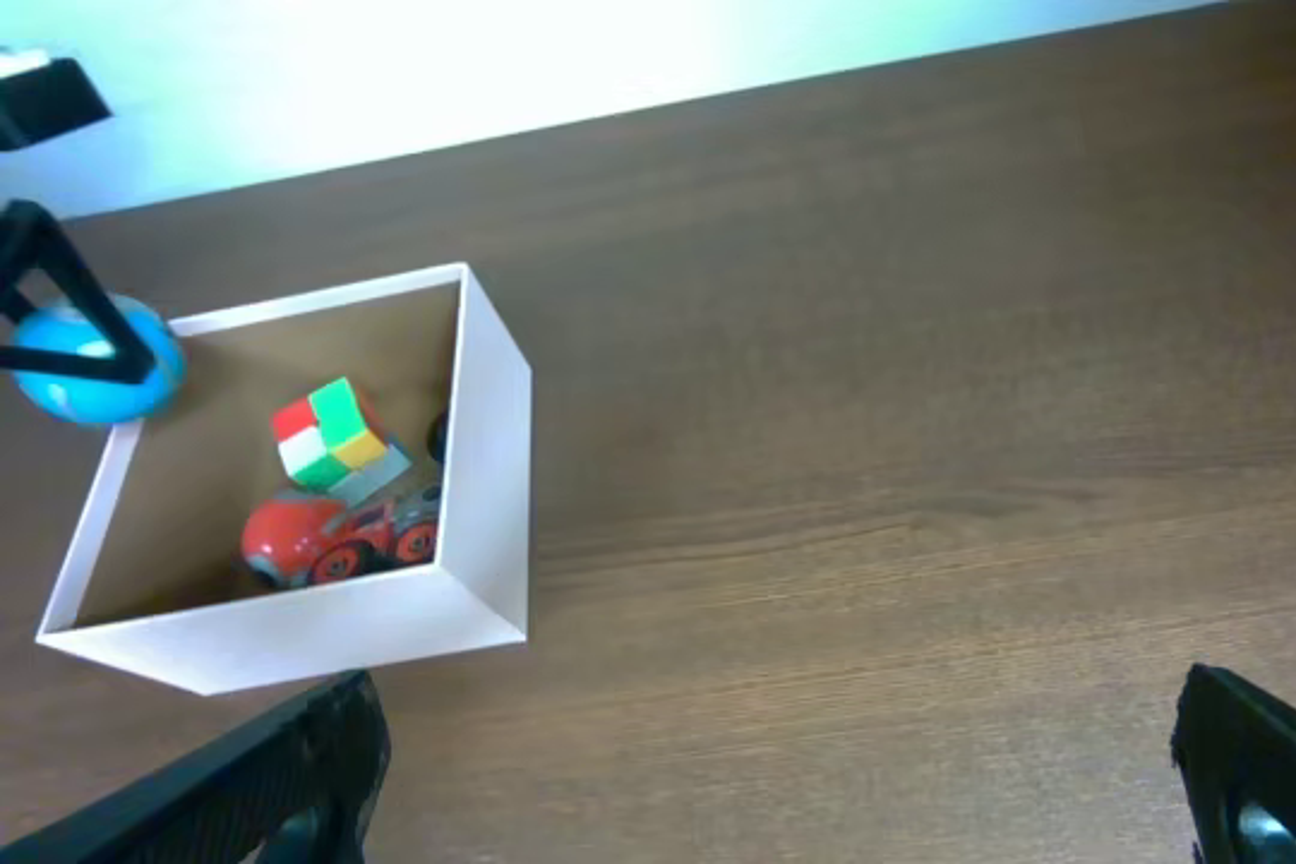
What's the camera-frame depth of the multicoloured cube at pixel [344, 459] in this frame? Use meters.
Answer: Approximately 0.450 meters
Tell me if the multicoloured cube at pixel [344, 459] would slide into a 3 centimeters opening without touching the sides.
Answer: No
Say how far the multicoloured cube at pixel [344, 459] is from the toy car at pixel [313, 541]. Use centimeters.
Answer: Approximately 5.6 centimeters
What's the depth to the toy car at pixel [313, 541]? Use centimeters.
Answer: Approximately 41.4 centimeters
